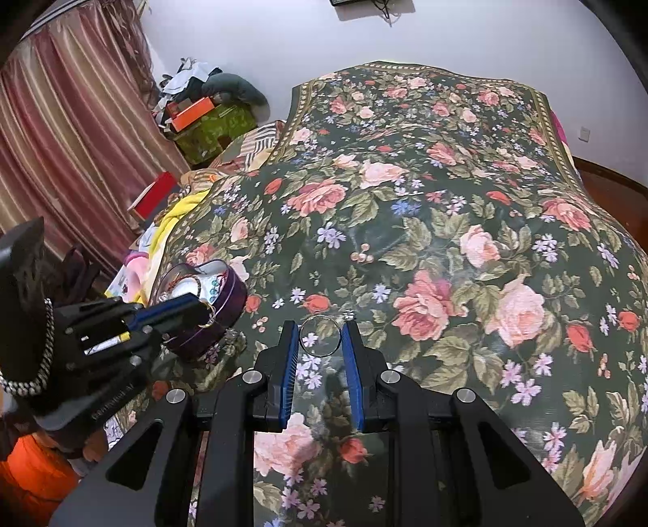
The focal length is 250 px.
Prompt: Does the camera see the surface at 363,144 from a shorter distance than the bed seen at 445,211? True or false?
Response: False

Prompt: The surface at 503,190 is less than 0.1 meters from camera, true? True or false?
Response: False

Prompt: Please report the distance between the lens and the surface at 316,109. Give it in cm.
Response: 54.4 centimeters

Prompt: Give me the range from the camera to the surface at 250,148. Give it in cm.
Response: 102.0 centimeters

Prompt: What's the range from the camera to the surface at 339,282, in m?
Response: 0.212 meters

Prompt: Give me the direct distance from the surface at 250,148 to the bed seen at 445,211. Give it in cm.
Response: 104.9 centimeters

